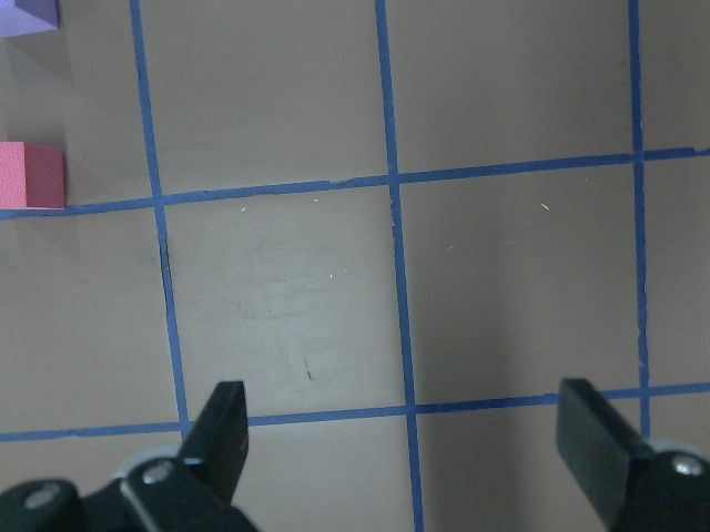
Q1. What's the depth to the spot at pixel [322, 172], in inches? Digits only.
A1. 20.4

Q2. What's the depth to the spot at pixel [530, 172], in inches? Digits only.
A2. 20.1

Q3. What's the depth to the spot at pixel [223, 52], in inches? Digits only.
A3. 20.0

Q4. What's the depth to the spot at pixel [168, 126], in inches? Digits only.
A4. 20.4

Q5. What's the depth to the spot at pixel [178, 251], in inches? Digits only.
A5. 20.9

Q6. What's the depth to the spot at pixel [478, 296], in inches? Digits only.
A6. 20.8

